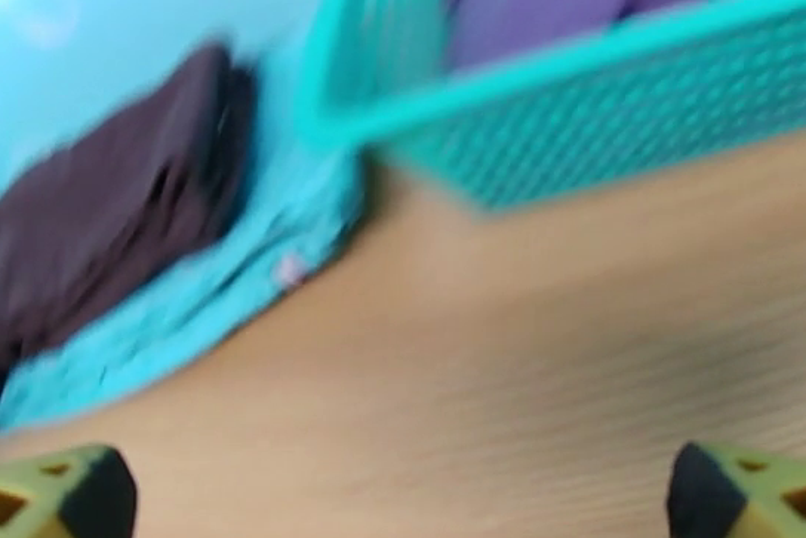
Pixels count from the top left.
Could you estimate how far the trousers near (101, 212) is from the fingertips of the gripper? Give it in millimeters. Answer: 340
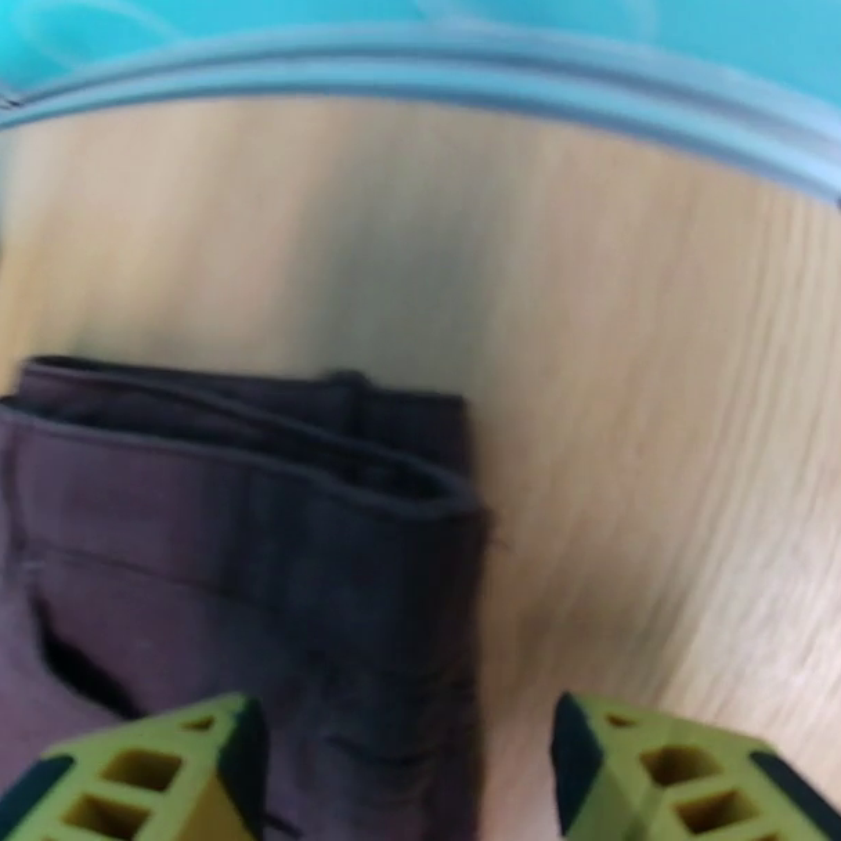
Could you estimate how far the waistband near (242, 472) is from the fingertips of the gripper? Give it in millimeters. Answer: 57
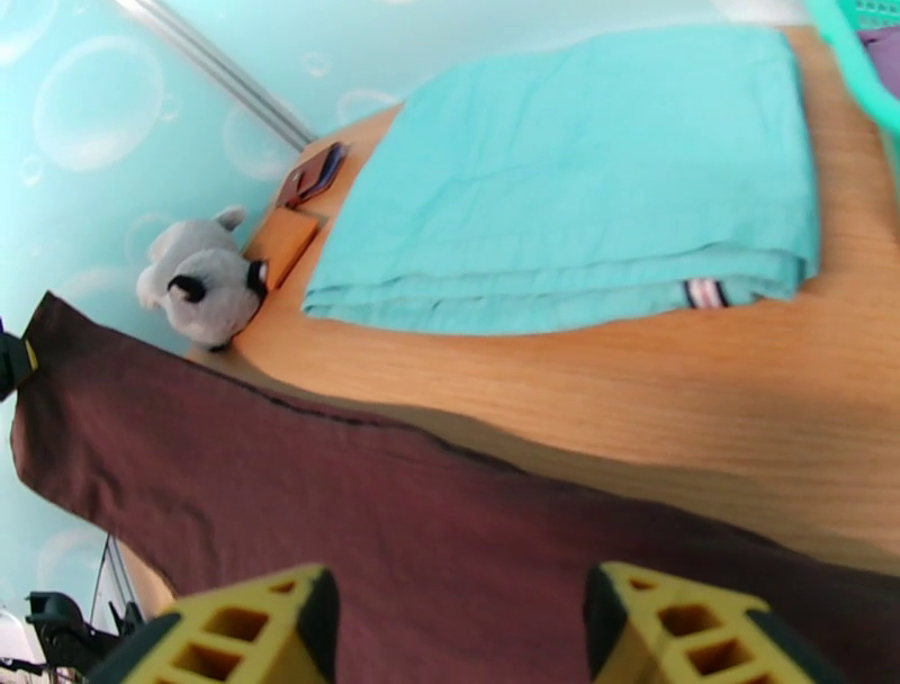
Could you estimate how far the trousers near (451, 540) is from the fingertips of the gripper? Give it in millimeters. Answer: 114
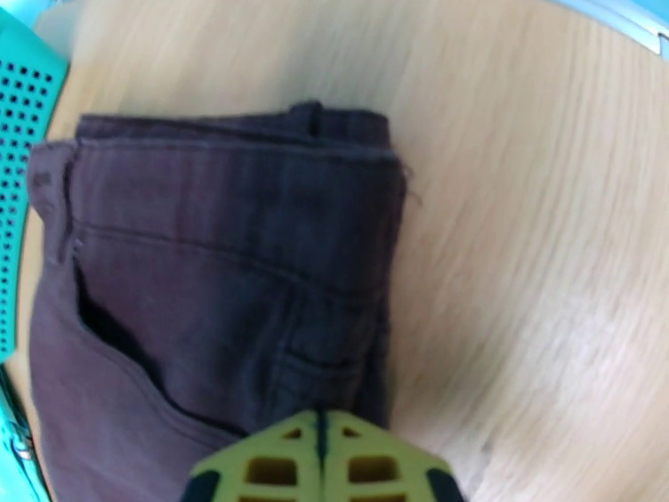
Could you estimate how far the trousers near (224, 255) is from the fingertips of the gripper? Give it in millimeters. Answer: 58
